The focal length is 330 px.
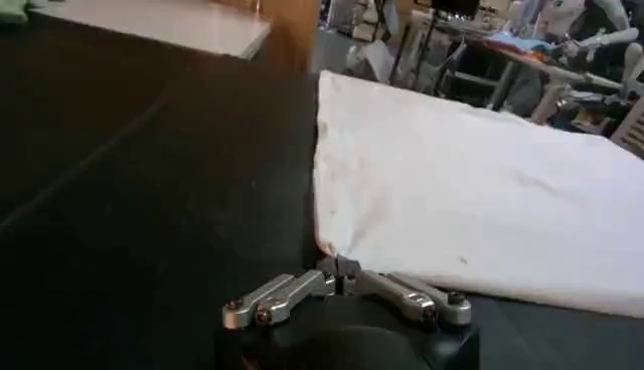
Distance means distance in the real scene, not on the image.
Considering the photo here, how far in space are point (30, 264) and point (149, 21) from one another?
670 mm

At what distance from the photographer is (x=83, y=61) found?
0.447 meters

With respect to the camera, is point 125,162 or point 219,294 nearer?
point 219,294

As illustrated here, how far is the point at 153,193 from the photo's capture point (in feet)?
0.854

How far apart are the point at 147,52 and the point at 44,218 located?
399 millimetres

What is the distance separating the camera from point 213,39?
677 mm

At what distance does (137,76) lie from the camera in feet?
1.454

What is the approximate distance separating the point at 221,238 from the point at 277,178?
0.304 feet

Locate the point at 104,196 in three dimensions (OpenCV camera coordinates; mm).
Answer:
(-162, 8, 247)

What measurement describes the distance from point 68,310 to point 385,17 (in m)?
4.069

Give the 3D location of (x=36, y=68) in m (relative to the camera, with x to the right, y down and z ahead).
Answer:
(-0.342, -0.141, 0.399)

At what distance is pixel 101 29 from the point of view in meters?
0.574

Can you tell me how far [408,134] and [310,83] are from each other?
200mm

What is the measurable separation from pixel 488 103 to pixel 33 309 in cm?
445.7

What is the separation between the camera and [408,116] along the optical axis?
1.680ft

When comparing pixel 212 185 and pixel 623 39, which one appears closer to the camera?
pixel 212 185

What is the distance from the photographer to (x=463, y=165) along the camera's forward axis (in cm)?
39.3

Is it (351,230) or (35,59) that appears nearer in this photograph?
(351,230)

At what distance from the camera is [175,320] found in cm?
18.1

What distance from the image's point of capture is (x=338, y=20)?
5770mm

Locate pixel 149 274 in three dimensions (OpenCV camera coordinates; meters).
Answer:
(-0.103, 0.054, 0.200)

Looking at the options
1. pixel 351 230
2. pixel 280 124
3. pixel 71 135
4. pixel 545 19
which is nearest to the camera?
pixel 351 230

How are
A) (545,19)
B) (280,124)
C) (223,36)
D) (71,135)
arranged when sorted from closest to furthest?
(71,135) < (280,124) < (223,36) < (545,19)
